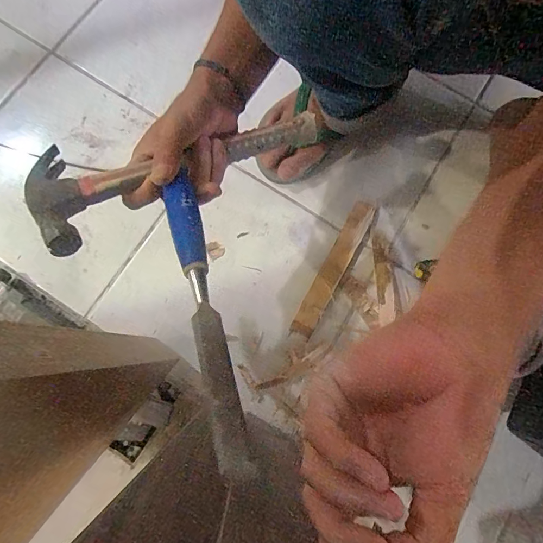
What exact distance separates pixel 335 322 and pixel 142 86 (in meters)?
0.452

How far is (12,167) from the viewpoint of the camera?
0.538 metres

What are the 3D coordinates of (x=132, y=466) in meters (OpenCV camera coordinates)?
(-0.175, 0.246, 0.479)

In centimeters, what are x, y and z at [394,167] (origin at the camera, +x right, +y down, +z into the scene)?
(18.4, -15.5, 56.6)

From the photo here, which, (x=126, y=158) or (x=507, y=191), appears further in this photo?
(x=126, y=158)

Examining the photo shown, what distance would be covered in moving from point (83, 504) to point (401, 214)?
0.570 metres

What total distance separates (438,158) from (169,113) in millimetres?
424

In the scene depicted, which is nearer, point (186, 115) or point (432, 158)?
point (186, 115)

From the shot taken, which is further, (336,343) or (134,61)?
(134,61)

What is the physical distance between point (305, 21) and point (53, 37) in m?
0.406

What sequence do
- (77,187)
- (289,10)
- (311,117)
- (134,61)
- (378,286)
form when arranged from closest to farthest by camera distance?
1. (77,187)
2. (311,117)
3. (289,10)
4. (378,286)
5. (134,61)

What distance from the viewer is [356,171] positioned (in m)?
0.559

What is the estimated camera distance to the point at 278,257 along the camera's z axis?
54.4 centimetres

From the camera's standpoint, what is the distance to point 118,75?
56.7 centimetres

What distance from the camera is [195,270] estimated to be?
26.7cm

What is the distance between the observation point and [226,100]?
1.195 ft

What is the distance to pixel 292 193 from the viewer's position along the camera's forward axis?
56.2 cm

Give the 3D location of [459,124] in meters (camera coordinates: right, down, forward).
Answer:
(0.292, -0.230, 0.590)

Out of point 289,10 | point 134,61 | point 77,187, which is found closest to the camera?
point 77,187

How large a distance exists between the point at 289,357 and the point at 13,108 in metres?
0.525

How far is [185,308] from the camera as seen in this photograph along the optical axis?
52.1 cm

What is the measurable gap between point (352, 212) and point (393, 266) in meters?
0.098

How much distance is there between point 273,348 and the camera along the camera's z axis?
520 mm
